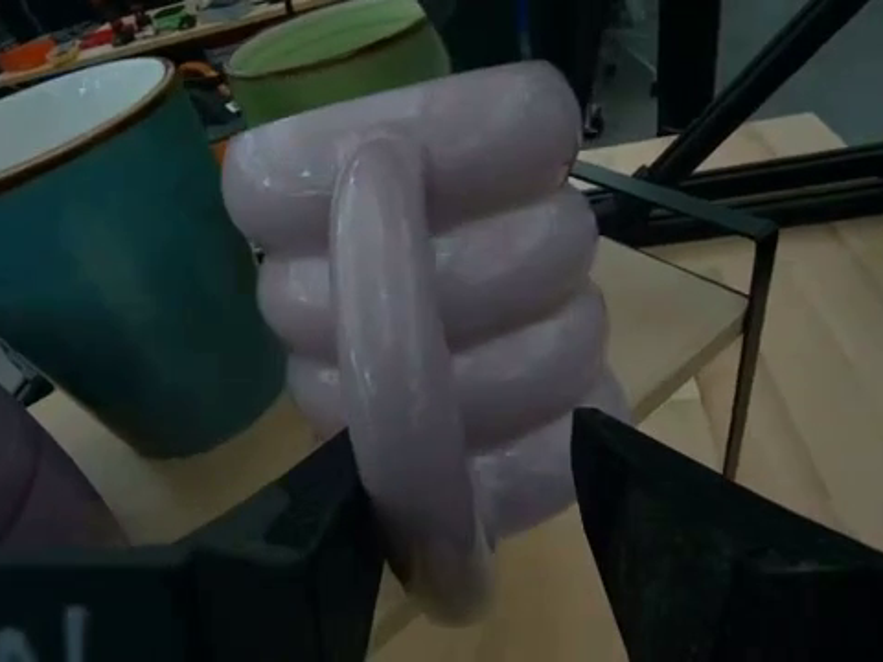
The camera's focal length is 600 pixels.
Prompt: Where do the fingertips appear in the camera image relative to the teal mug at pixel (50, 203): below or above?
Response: In the camera image, the fingertips are below the teal mug at pixel (50, 203).

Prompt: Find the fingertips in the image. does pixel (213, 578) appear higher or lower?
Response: Pixel (213, 578) is lower in the image.

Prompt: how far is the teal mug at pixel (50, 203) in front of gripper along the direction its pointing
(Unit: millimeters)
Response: Still 57 millimeters.

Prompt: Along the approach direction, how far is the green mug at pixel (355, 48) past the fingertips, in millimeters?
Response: Something like 127 millimeters.

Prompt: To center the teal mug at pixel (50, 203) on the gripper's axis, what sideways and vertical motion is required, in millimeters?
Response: Aligning the claw with the teal mug at pixel (50, 203) in the gripper's frame takes 110 millimeters left and 36 millimeters up.

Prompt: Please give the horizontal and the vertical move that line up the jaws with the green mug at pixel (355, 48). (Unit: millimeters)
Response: Jog 39 millimeters left and 79 millimeters up.

